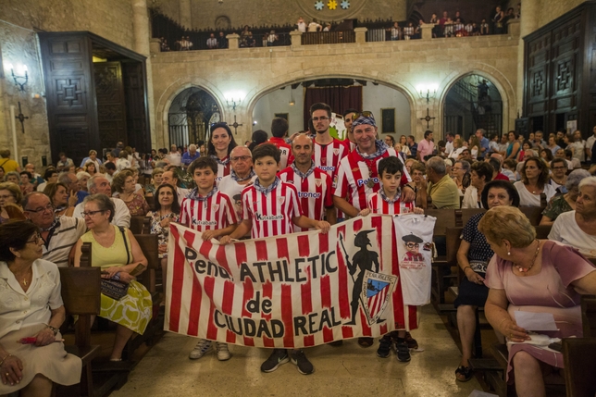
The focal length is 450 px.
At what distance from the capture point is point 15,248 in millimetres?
2645

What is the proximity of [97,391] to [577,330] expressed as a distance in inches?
114

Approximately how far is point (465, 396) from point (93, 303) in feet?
8.21

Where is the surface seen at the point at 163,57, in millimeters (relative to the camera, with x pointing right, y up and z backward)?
(-5334, 5572, -18000)

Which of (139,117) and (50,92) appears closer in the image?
(50,92)

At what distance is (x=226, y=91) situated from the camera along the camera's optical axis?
1788 cm

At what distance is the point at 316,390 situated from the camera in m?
3.09

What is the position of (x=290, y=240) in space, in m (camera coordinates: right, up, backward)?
(-0.06, -0.31, -3.42)

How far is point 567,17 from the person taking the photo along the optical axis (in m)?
12.6

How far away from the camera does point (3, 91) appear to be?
1092cm

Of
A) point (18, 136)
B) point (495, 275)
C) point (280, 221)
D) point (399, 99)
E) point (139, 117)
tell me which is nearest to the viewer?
point (495, 275)

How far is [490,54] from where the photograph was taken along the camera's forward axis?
1659 cm

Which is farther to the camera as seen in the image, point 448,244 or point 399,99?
point 399,99

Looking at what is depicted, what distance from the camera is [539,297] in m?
2.43

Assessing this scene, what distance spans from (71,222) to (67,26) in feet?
40.2

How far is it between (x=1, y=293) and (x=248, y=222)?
66.0 inches

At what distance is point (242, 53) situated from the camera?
1762cm

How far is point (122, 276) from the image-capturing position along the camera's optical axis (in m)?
3.39

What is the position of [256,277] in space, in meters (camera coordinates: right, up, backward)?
(-0.31, -0.60, -3.46)

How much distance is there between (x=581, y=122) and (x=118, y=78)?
569 inches

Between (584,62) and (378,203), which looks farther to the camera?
(584,62)

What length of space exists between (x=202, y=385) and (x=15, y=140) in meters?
10.4

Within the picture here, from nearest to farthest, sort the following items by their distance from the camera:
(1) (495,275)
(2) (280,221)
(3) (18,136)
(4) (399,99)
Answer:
(1) (495,275) < (2) (280,221) < (3) (18,136) < (4) (399,99)
